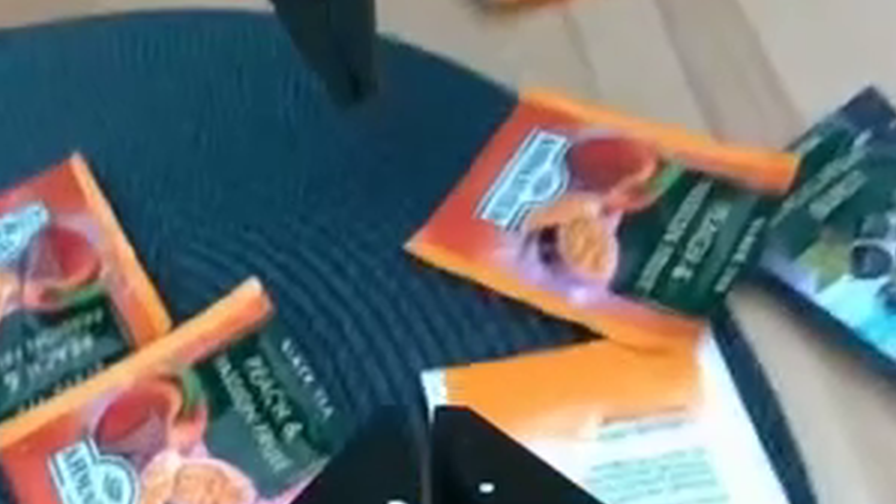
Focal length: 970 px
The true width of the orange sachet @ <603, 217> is 7.3 centimeters.
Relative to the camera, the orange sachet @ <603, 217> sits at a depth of 24.1 centimeters.
